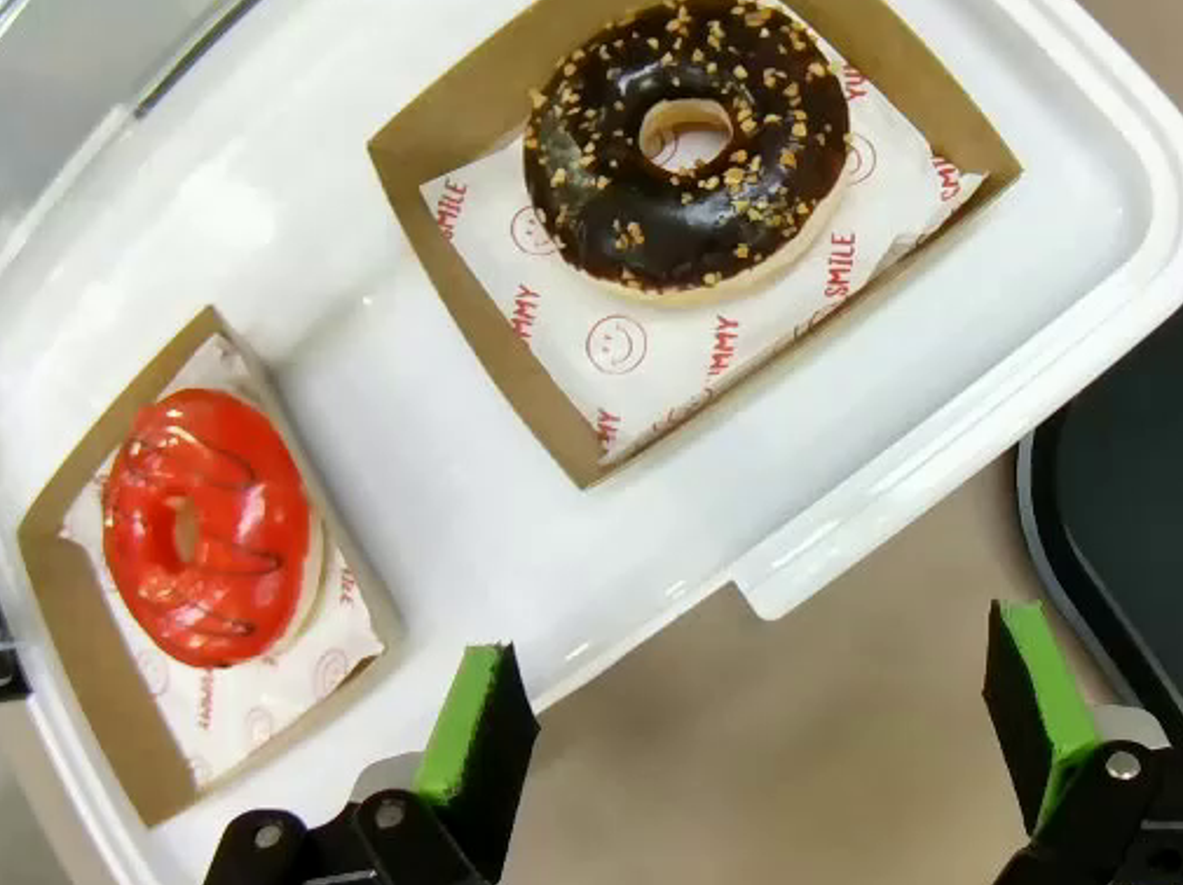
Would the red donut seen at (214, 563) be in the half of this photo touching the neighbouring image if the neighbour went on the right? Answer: no
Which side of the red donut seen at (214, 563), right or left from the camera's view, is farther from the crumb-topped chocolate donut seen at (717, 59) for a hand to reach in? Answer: left
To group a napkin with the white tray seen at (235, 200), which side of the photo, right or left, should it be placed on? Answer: left
